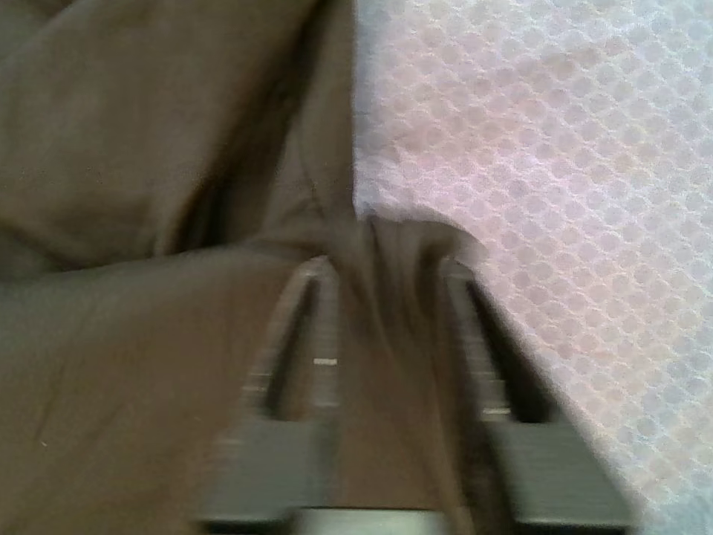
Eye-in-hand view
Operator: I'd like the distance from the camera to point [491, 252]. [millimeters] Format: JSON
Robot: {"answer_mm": 167}
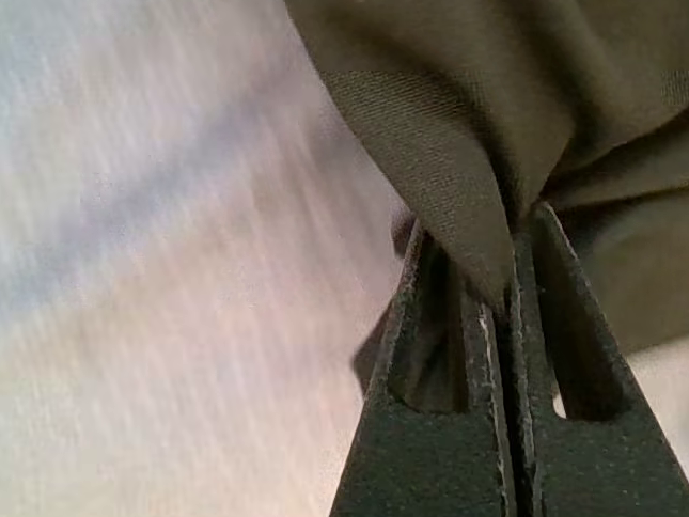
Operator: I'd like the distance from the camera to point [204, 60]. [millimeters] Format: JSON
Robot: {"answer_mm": 140}
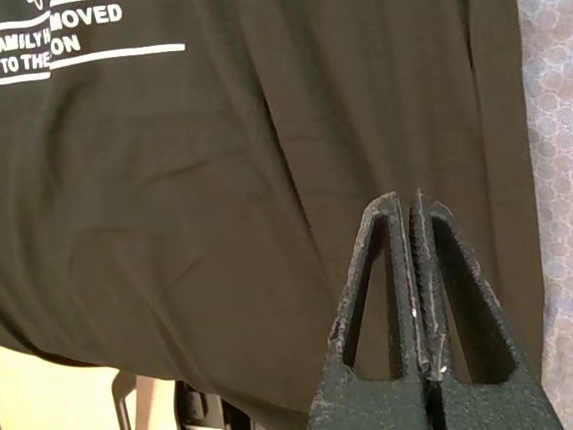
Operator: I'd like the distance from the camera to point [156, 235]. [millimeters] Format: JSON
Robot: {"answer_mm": 287}
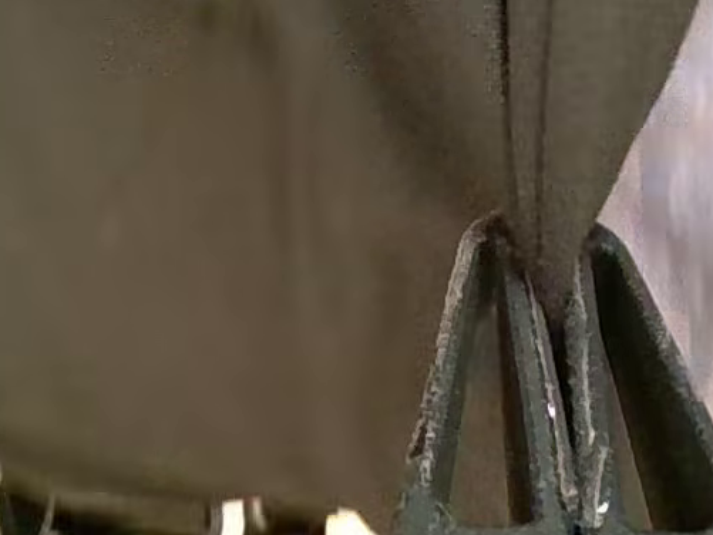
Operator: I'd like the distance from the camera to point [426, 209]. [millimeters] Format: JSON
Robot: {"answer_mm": 149}
